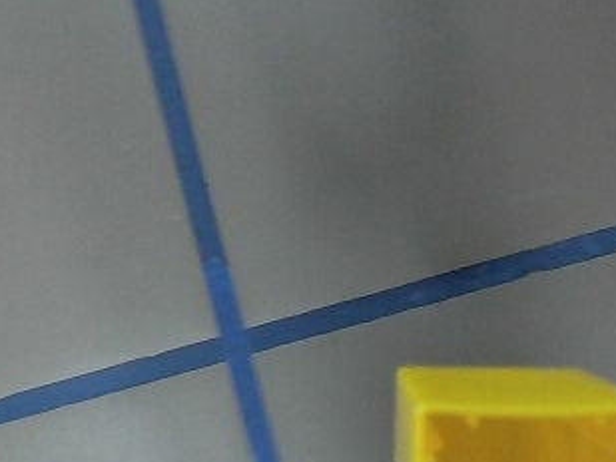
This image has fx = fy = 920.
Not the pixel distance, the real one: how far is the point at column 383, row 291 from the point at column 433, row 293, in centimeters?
approx. 1.9 centimeters
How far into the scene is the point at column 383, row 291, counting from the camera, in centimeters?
approx. 35.8 centimeters
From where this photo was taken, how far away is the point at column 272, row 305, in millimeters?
approx. 360 millimeters
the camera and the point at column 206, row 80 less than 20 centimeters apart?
no
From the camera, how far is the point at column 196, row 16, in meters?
approx. 0.360 meters
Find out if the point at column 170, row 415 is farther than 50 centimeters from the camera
no
